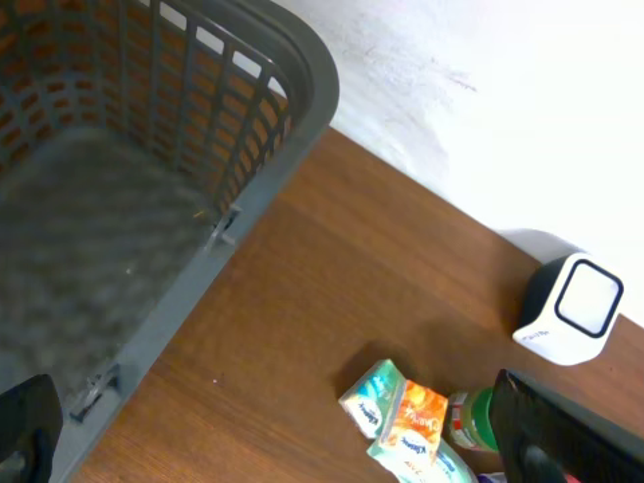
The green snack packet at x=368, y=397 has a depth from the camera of 48 cm.
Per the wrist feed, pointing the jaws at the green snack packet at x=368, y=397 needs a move down.
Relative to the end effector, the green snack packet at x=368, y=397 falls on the right.
